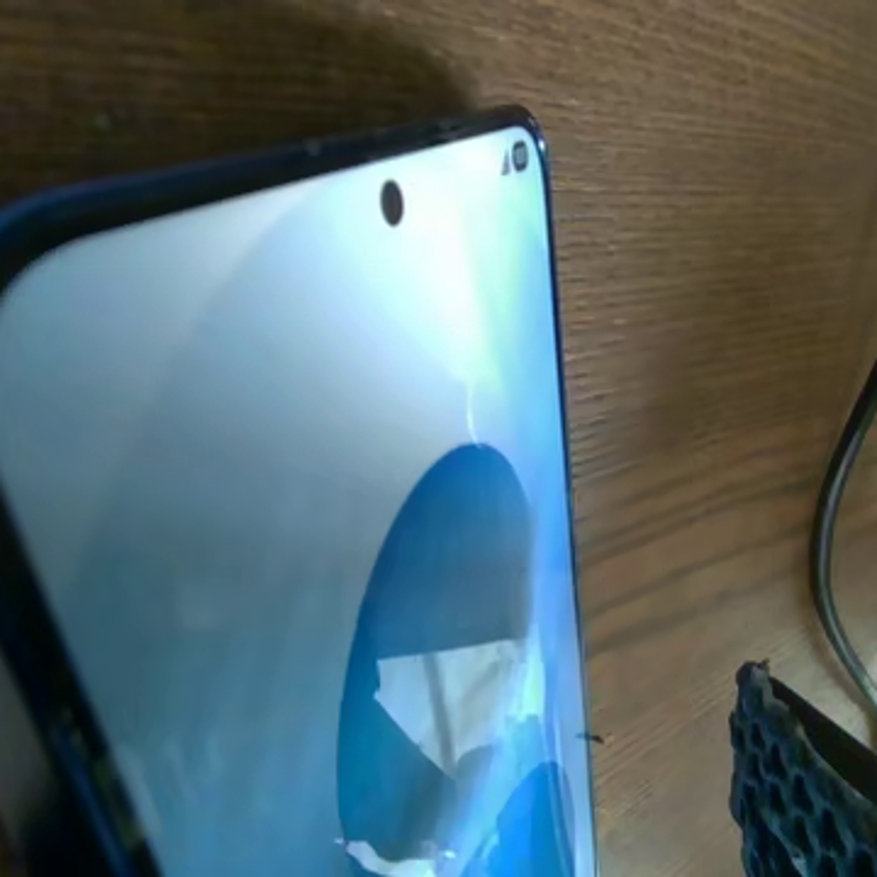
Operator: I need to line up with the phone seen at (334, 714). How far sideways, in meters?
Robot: Left by 0.019 meters.
